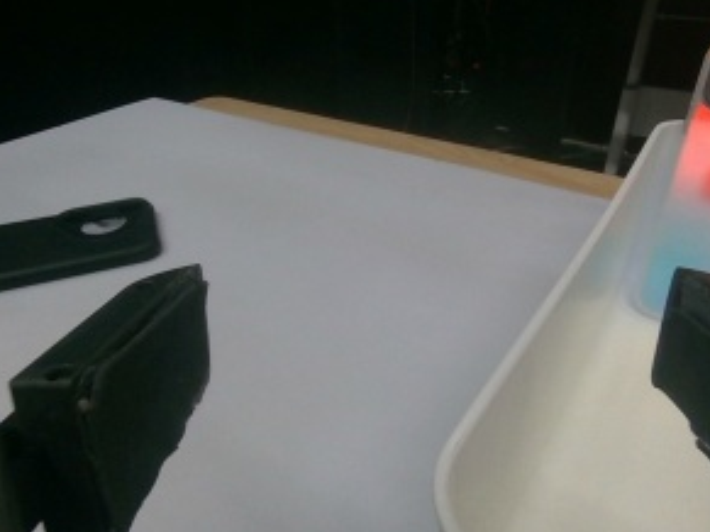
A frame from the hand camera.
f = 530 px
camera depth of point (445, 203):
0.41 meters
measured depth of point (623, 420):
0.23 meters
point (106, 59) observed depth:
1.26 meters
point (235, 435) z-depth:
0.23 meters
depth at point (659, 13):
1.42 meters
point (233, 118) depth estimate:
0.60 meters
point (108, 374) depth estimate:
0.06 meters
